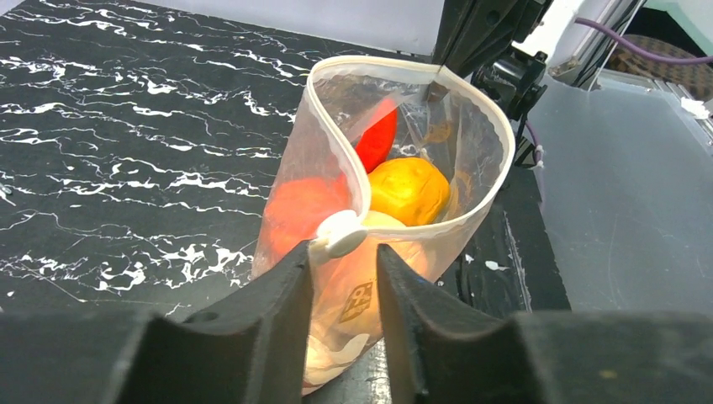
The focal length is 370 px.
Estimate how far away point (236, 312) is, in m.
0.08
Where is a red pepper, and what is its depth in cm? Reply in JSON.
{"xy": [372, 147], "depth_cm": 27.8}
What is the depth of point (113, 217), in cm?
38.7
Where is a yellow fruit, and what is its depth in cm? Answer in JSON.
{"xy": [409, 184], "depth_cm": 26.5}
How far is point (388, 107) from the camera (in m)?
0.26
